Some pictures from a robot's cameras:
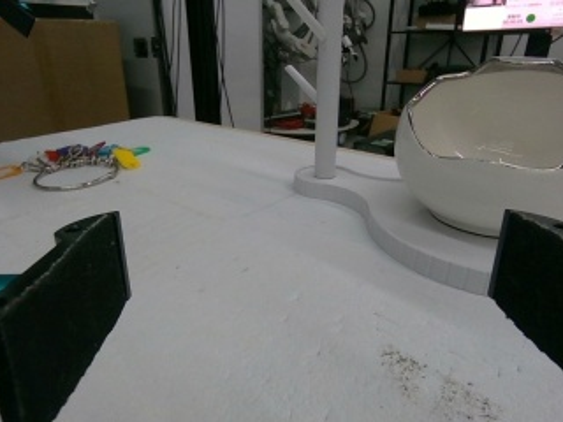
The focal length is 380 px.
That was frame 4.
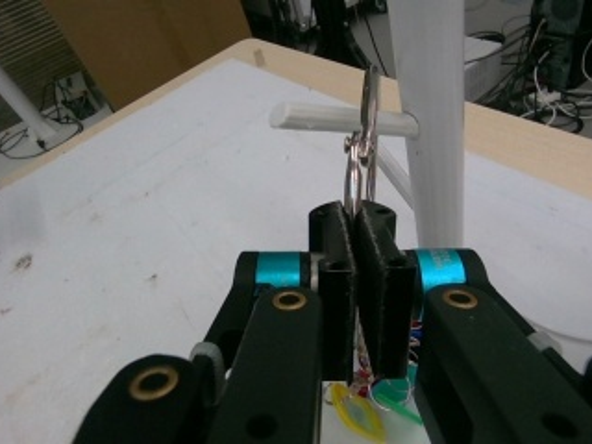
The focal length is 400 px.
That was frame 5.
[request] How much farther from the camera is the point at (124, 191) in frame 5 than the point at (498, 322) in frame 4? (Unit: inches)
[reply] 8.8
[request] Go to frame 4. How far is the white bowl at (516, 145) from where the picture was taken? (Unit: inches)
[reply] 11.1
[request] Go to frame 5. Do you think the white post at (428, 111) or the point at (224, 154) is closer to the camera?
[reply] white post at (428, 111)
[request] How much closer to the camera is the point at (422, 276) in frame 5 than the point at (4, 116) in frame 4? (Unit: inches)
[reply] 62.1
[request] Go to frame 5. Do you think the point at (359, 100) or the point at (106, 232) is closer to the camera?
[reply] point at (106, 232)
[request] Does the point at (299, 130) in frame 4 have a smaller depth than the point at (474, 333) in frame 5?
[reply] Nope
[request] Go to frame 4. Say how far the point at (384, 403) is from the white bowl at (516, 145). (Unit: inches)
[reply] 8.7
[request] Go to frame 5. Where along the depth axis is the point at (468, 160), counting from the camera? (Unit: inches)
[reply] 11.8
